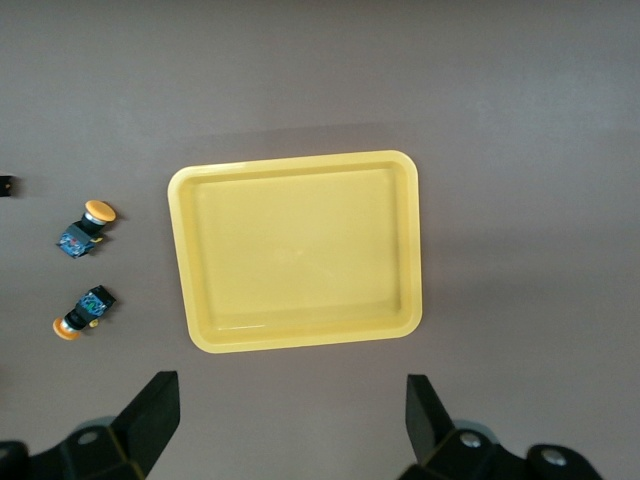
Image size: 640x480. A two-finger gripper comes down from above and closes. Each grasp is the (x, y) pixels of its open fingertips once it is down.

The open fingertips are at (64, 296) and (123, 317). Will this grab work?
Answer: Yes

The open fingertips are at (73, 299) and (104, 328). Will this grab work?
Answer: Yes

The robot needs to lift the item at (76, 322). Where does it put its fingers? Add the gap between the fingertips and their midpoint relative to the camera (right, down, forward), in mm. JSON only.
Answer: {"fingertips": [[74, 298], [104, 327]], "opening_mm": 59, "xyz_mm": [-340, 105, 561]}

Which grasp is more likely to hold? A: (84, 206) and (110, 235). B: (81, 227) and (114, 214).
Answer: A

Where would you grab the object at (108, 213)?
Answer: [[74, 215], [109, 242]]

